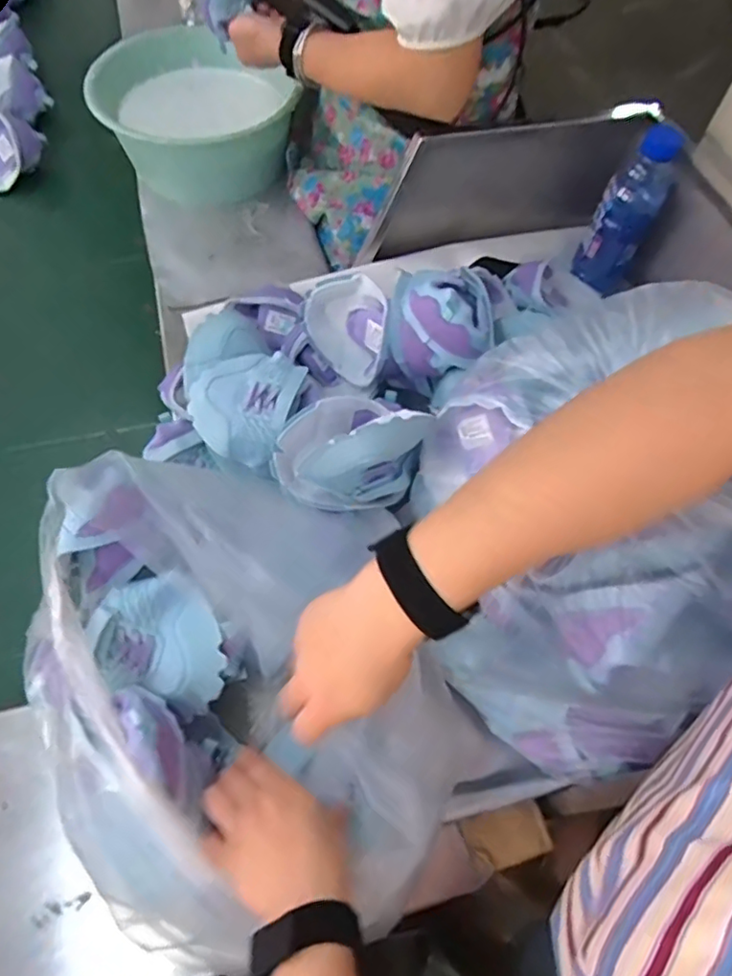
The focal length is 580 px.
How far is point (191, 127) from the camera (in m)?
0.85
